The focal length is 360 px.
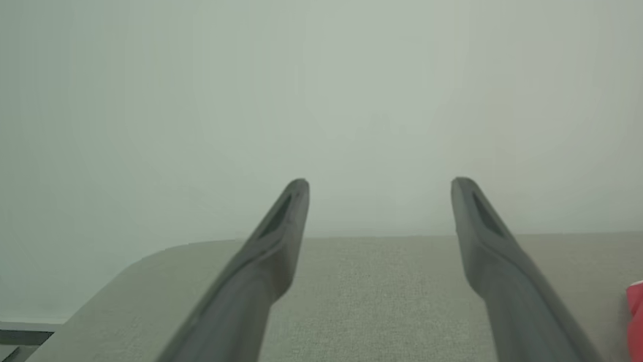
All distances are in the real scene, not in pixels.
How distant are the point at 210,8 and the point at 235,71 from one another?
0.330 ft

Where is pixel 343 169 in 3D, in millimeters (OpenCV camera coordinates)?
(41, -21, 638)

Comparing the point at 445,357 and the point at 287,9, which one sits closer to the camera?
the point at 445,357

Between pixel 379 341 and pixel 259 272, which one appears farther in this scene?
pixel 379 341

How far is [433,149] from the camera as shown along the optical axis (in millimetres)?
605

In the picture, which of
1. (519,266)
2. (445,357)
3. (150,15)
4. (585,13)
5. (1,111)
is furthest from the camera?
(1,111)

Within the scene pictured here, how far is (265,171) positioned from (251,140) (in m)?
0.059

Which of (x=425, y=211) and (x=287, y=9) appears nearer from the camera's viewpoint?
(x=287, y=9)

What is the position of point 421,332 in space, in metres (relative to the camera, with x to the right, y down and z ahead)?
(0.090, 0.137, 0.310)

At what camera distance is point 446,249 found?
436 mm

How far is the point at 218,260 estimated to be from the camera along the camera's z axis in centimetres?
47.7

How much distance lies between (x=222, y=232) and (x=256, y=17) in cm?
38.6

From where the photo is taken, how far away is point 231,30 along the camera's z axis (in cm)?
59.1

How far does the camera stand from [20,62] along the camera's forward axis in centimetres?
65.6

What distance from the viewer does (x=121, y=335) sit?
1.197ft

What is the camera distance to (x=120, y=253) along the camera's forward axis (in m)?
0.749

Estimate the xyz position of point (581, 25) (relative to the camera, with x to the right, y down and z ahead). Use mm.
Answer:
(420, -253, 509)

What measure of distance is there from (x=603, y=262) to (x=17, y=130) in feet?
3.128

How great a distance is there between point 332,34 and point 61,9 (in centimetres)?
44.2

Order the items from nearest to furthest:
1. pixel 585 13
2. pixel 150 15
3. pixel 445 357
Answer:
pixel 445 357, pixel 585 13, pixel 150 15

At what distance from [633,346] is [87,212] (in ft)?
2.744

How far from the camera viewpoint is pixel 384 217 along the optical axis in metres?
0.657

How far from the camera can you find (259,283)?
8.2cm
